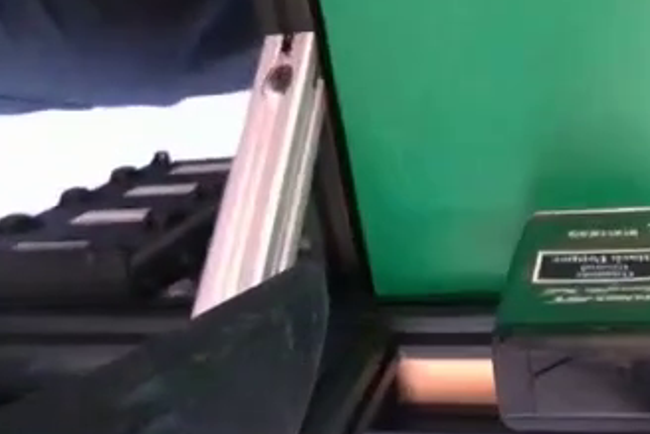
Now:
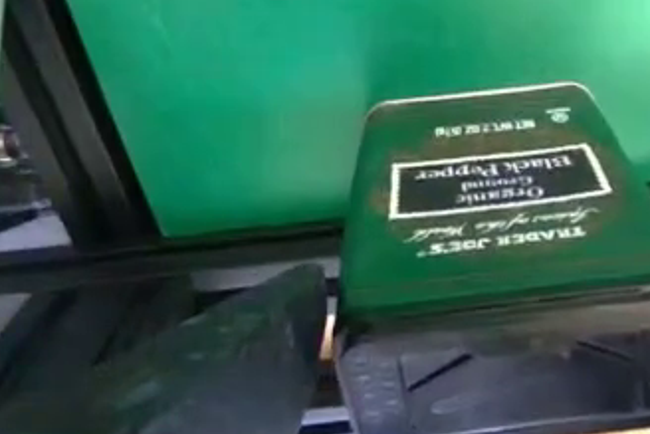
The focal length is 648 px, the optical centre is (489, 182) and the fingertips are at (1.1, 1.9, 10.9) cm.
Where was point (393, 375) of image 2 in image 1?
[524, 365]
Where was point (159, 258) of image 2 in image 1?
[373, 308]
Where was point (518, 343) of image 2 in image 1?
[599, 354]
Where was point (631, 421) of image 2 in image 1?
out of view
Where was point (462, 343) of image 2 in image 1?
[566, 350]
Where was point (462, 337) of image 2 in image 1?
[566, 346]
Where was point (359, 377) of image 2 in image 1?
[499, 363]
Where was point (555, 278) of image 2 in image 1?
[626, 317]
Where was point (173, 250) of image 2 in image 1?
[382, 304]
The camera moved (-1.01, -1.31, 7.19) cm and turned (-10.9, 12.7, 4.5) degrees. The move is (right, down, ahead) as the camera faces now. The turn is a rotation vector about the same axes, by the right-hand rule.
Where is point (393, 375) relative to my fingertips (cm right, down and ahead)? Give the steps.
Match in image 1: (524, 365)
Lens distortion: small
Without the rotation = (524, 365) rotated by (10.9, -12.7, -4.5) degrees = (390, 240)
Parallax in y = 240 - 375 = -135 px
Pixels from centre = 240 - 182 = 58 px
Depth = (focal length * move down - pixels from centre * move ahead) / parallax = (648 * (-1.31) - 58 * 7.19) / (-135) = (-848.88 - 417.02) / (-135) = -1265.9 / (-135) = 9.4 cm
Right of the camera = (x - centre x) * depth / focal length = (393 - 489) * 9.4 / 648 = -1.4 cm
Down from the camera = (y - centre y) * depth / focal length = (375 - 182) * 9.4 / 648 = 2.8 cm
Offset = (right, down, depth) - fingertips = (-1.4, 2.8, 9.4) - (1.1, 1.9, 10.9) = (-2.5, 0.9, -1.5) cm
Between the fingers? maybe
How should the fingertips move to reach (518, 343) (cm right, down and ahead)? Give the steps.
Match in image 1: (599, 354)
Lens distortion: small
Without the rotation = (599, 354) rotated by (10.9, -12.7, -4.5) degrees = (461, 222)
Parallax in y = 222 - 343 = -121 px
Pixels from centre = 222 - 182 = 40 px
Depth = (focal length * move down - pixels from centre * move ahead) / parallax = (648 * (-1.31) - 40 * 7.19) / (-121) = (-848.88 - 287.6) / (-121) = -1136.48 / (-121) = 9.4 cm
Right of the camera = (x - centre x) * depth / focal length = (518 - 489) * 9.4 / 648 = 0.4 cm
Down from the camera = (y - centre y) * depth / focal length = (343 - 182) * 9.4 / 648 = 2.3 cm
Offset = (right, down, depth) - fingertips = (0.4, 2.3, 9.4) - (1.1, 1.9, 10.9) = (-0.7, 0.4, -1.5) cm
Between the fingers? yes
